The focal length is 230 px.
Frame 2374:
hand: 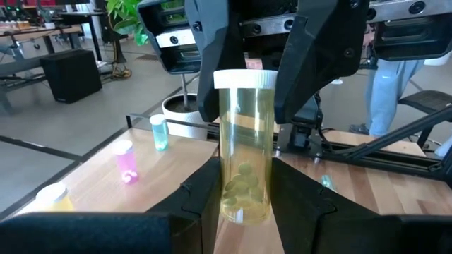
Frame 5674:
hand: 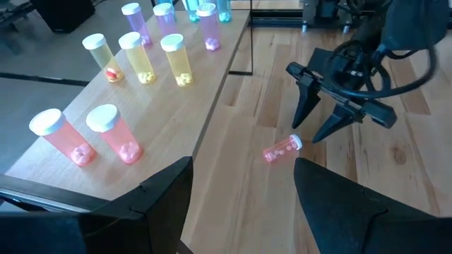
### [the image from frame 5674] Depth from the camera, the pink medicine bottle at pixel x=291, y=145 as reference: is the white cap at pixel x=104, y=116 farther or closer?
closer

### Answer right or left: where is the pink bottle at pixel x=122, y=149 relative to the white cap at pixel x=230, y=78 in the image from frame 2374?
left

